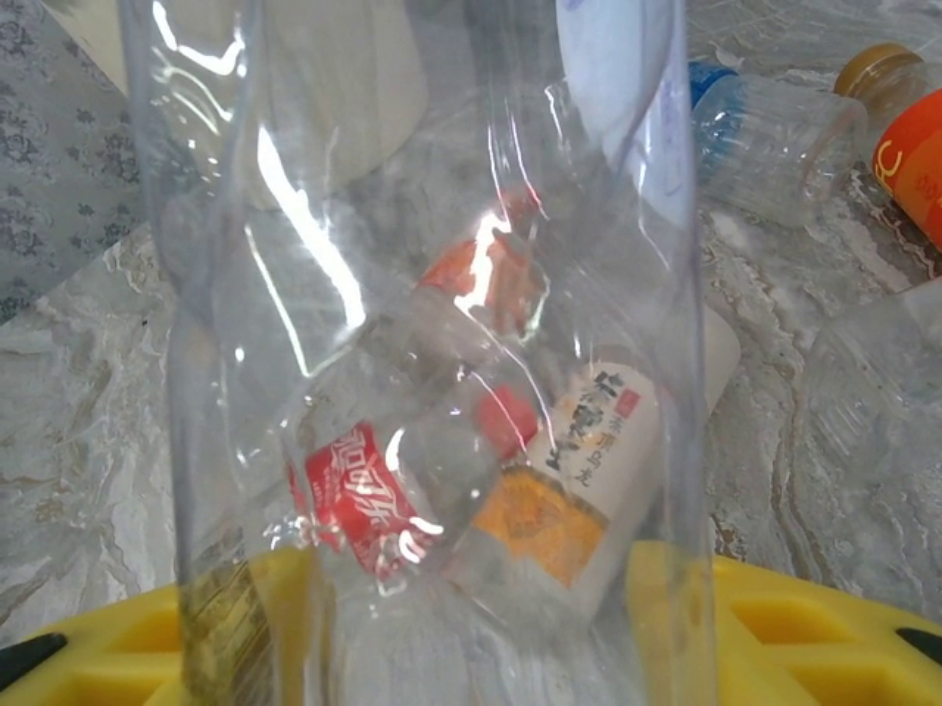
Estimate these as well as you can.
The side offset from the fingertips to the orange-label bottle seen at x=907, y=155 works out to 20 centimeters to the right.
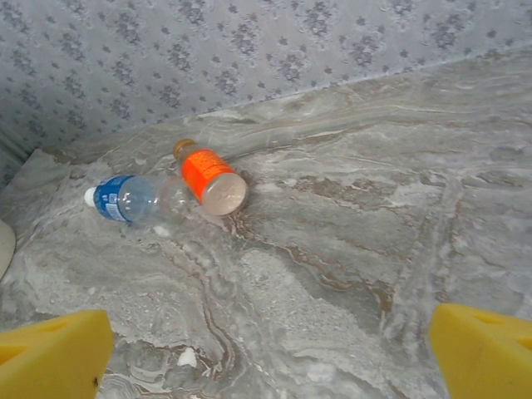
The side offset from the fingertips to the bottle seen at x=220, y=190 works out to 5 centimeters to the left.
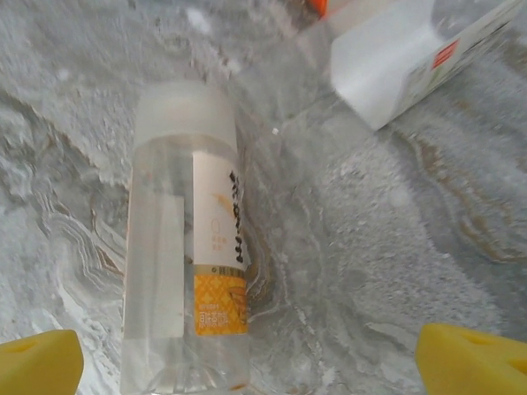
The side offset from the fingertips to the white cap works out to 4 centimeters to the left.
